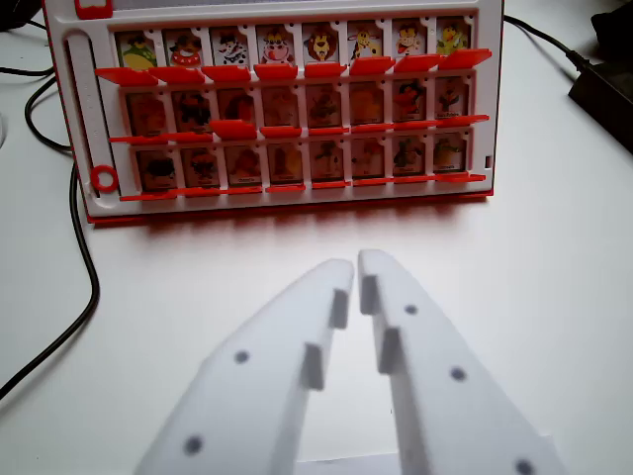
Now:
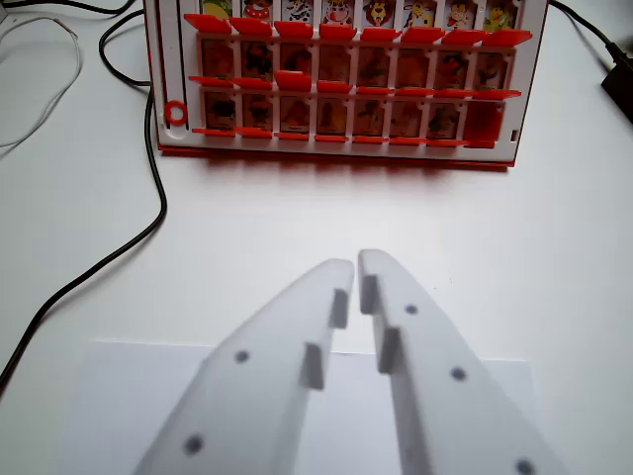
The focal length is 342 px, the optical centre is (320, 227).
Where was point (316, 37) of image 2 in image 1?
[254, 79]
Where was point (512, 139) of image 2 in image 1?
[487, 165]
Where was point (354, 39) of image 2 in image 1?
[298, 77]
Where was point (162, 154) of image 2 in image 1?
[94, 227]
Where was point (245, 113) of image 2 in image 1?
[187, 169]
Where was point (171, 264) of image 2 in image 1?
[104, 365]
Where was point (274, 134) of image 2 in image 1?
[221, 190]
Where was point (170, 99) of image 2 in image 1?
[96, 164]
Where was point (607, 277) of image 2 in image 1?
[618, 310]
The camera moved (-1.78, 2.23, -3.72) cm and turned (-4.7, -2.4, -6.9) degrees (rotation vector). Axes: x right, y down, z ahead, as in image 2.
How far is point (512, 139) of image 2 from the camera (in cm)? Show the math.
In image 1: (487, 165)
Lens distortion: small
Corrected for the turn = (487, 165) rotated by (4.7, 2.4, 6.9) degrees = (516, 156)
Shift in y = 156 - 139 = 17 px
Pixels from centre = 156 - 227 = -71 px
Depth = (focal length · move down - pixels from centre · move ahead) / shift = (342 · 2.23 - (-71) · (-3.72)) / 17 = (762.66 - 264.12) / 17 = 498.54 / 17 = 29.3 cm
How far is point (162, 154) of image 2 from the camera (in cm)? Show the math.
In image 1: (94, 227)
Lens distortion: small
Corrected for the turn = (94, 227) rotated by (4.7, 2.4, 6.9) degrees = (116, 173)
Shift in x = 116 - 162 = -46 px
Pixels from centre = 116 - 320 = -204 px
Depth = (focal length · move right - pixels from centre · move ahead) / shift = (342 · (-1.78) - (-204) · (-3.72)) / (-46) = (-608.76 - 758.88) / (-46) = -1367.64 / (-46) = 29.7 cm
